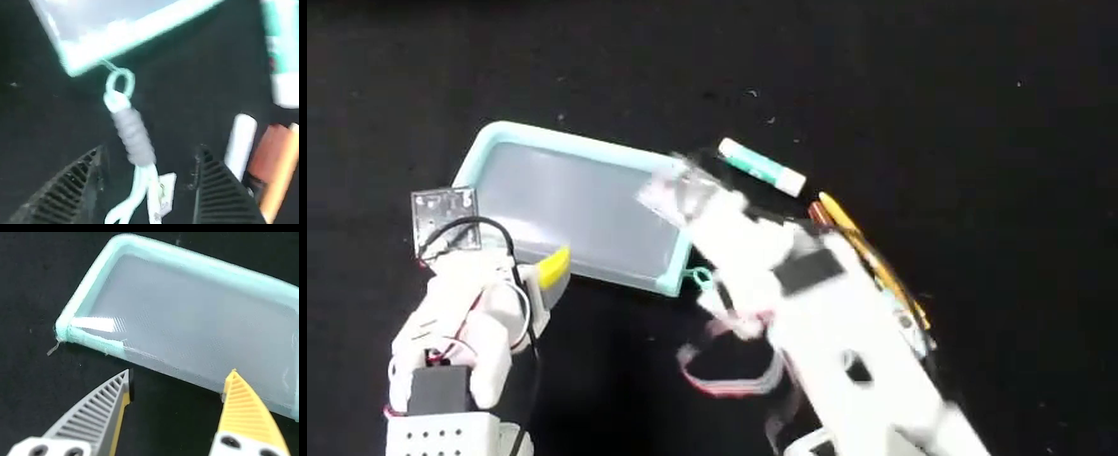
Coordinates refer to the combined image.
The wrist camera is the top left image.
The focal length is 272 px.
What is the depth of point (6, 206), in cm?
17.2
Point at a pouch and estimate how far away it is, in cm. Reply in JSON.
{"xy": [122, 8], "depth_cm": 16.1}
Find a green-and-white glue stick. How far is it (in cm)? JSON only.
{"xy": [287, 44], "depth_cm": 16.8}
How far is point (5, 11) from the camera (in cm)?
15.5
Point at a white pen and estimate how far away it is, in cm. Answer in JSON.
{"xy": [239, 138], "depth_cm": 18.1}
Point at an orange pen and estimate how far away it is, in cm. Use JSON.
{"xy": [285, 169], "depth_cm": 18.5}
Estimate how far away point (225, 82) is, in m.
0.178
